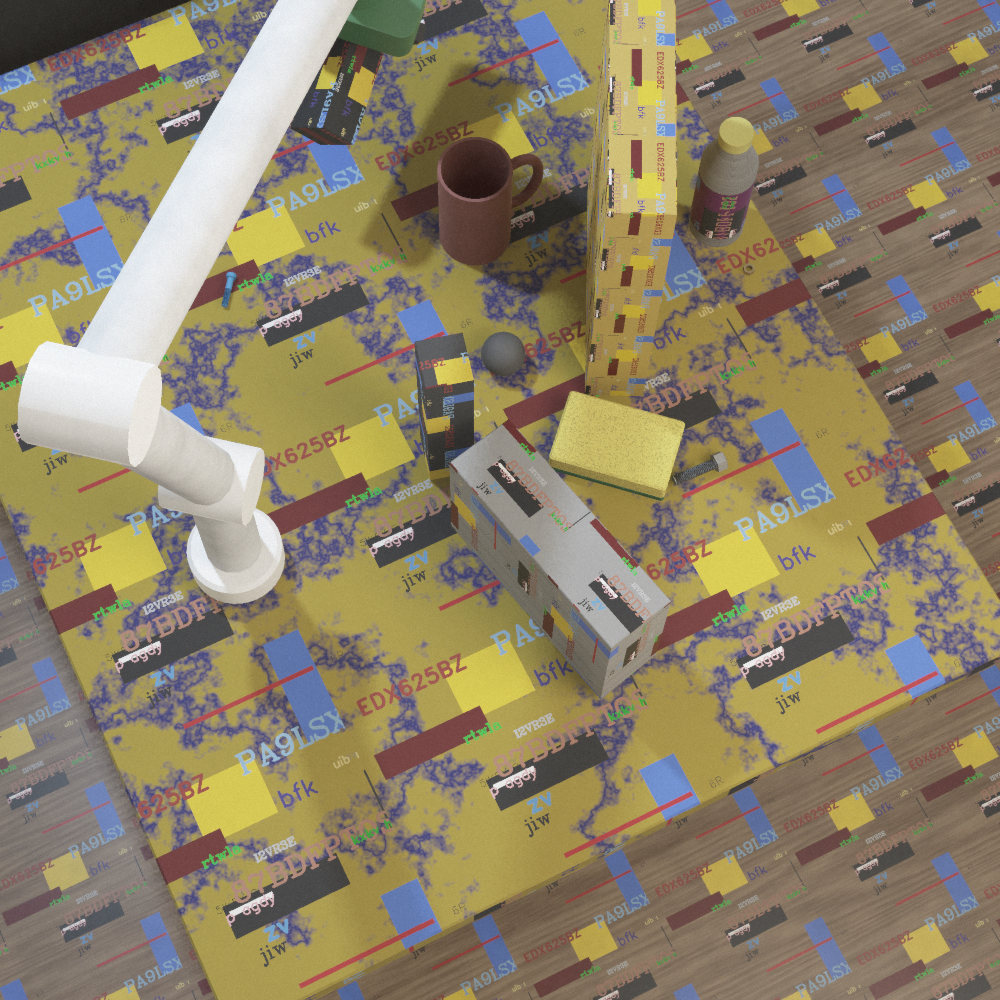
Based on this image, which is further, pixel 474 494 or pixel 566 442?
pixel 566 442

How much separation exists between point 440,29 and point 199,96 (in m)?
0.24

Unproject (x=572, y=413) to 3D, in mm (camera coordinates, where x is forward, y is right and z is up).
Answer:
(1747, 64, 77)

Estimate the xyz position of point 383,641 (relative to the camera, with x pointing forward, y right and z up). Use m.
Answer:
(1.693, -0.100, -0.122)

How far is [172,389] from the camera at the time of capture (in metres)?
1.78

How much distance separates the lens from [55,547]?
1722mm

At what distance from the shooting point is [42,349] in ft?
3.82

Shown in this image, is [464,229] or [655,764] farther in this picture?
[464,229]

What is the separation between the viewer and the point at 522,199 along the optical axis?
1.82m

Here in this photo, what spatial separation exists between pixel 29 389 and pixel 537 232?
30.90 inches

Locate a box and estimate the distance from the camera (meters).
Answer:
[444,401], 1.603 meters

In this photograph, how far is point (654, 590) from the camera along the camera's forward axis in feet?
5.12

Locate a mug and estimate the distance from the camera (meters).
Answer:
(478,178), 1.810 meters

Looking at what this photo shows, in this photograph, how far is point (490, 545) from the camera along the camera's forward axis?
1660 millimetres

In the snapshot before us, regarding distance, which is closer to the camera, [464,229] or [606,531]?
[606,531]

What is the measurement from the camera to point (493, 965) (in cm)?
228.0

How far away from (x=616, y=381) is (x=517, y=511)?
0.22 metres

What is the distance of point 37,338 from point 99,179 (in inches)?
6.85

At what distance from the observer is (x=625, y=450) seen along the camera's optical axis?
5.688ft
